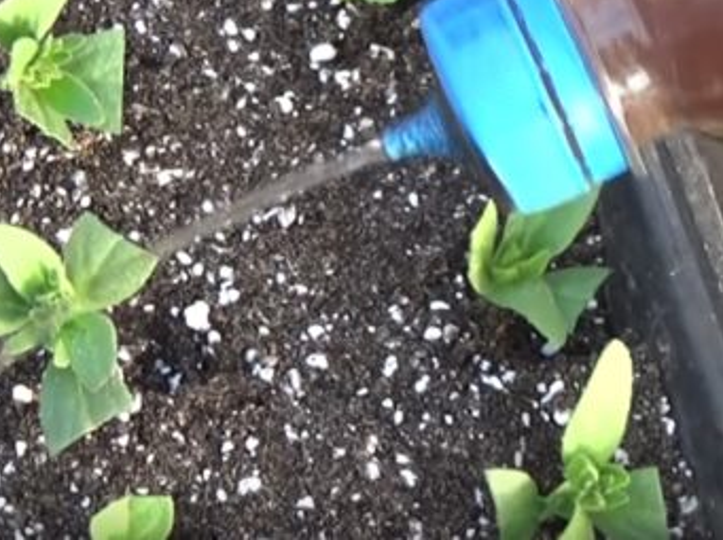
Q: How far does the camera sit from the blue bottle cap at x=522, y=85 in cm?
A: 54.7
